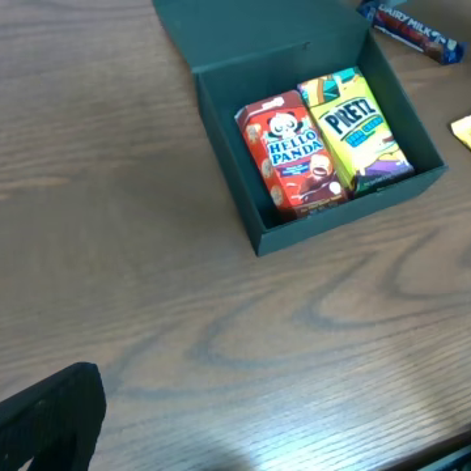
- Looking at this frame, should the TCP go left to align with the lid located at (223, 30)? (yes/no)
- Yes.
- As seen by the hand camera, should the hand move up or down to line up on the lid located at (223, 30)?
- Up.
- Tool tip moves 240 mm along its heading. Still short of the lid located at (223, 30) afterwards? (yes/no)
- Yes.
